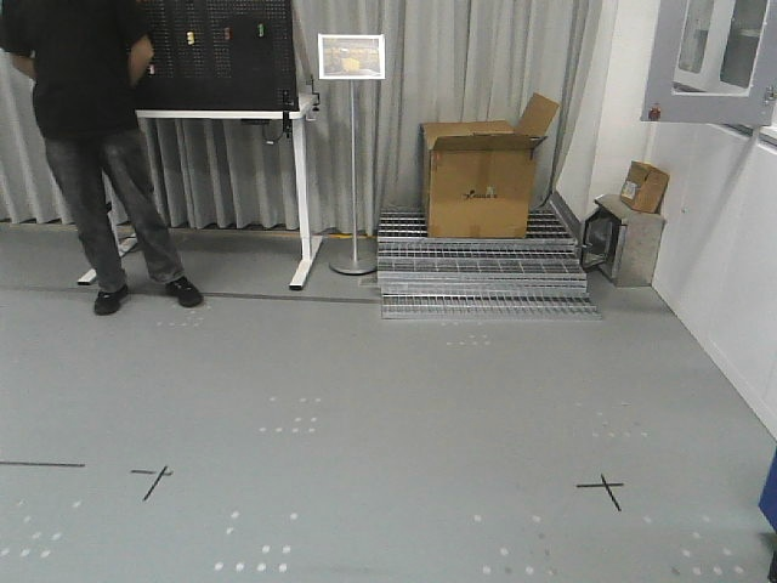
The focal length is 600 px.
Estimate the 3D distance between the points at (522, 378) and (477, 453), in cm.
46.5
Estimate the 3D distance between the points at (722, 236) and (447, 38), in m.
1.703
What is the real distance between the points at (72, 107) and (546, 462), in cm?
219.7
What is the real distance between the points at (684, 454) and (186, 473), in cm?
156.3
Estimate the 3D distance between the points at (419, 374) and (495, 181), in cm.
103.5
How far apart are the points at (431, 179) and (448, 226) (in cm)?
25.2
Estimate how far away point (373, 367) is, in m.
2.329
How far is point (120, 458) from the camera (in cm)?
187.2
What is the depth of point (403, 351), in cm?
242.1
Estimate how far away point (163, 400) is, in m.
2.181
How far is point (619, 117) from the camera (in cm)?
312.6
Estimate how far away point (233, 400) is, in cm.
218.2
